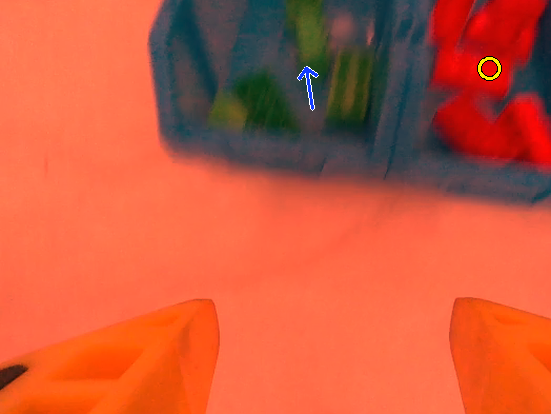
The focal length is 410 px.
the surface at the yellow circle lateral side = right
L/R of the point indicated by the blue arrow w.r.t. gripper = left
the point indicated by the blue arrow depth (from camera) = 34.9 cm
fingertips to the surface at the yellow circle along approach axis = 28.6 cm
